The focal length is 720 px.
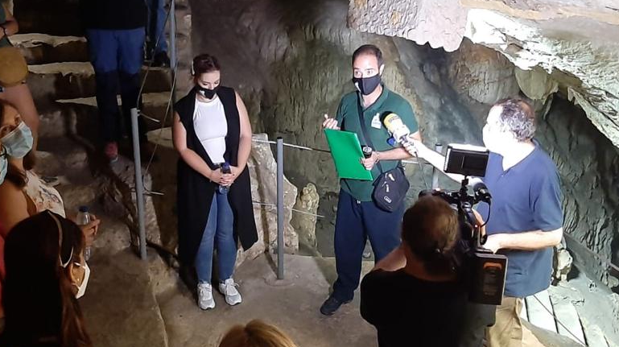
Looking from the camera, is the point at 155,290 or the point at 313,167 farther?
the point at 313,167

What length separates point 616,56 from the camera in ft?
14.9

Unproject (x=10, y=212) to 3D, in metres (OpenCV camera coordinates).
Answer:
(-1.18, 0.15, 2.78)

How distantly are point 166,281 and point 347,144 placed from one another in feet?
5.78

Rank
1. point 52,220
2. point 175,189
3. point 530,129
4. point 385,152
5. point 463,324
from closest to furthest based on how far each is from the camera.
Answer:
point 52,220 < point 463,324 < point 530,129 < point 385,152 < point 175,189

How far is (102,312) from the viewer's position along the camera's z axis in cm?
451

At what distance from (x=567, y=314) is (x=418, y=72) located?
3.85m

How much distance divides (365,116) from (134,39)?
6.46ft

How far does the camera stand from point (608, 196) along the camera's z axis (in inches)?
396

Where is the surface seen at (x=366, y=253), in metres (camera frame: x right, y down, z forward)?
(0.76, 1.07, 9.68)

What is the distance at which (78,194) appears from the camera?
18.0 feet

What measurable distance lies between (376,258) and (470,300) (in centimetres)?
240

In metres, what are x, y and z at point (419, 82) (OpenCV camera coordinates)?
(1.54, -1.27, 10.22)

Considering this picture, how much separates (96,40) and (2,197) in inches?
107

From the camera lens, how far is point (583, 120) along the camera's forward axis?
9904mm

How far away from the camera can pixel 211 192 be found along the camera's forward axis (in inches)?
182

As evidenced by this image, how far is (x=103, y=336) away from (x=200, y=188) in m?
1.09

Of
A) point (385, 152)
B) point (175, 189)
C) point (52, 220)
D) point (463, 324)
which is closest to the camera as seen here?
point (52, 220)

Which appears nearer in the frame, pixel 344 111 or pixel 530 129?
pixel 530 129

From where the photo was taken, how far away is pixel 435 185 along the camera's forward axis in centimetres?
423

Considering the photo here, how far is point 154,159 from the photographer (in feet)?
18.4

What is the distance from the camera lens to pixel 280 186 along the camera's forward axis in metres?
5.05

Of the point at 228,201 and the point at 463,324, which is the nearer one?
the point at 463,324
